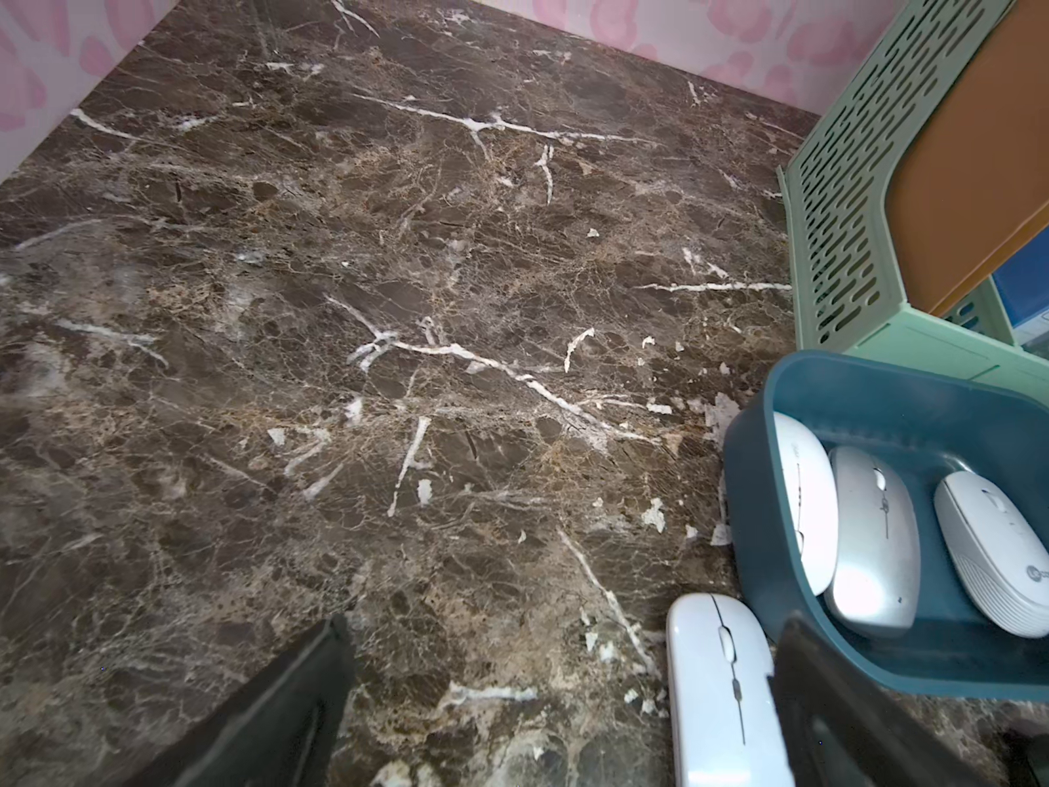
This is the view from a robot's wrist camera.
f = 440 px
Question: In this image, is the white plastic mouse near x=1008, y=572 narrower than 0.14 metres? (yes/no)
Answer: Yes

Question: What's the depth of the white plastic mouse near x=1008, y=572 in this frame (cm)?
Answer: 26.8

